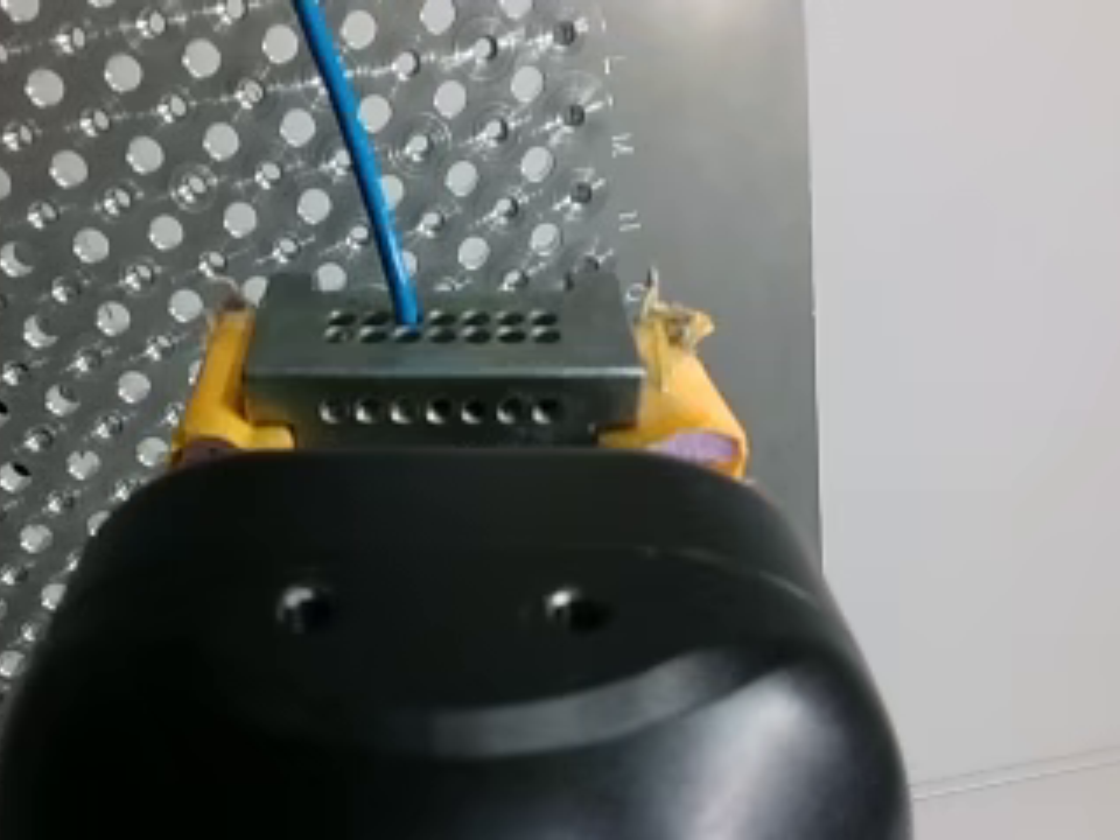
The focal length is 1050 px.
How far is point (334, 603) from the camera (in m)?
0.07
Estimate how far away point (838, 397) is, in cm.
31.2
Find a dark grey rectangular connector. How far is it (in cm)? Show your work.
Position in the image: (516, 372)
Edges: (246, 362), (638, 362)
Size in pixels = 638 - 246 = 392 px
Actual size ≈ 4.7 cm
Distance from the camera = focal length * actual size / size in pixels = 1050 * 4.7 / 392 = 12.6 cm
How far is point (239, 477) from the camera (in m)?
0.09
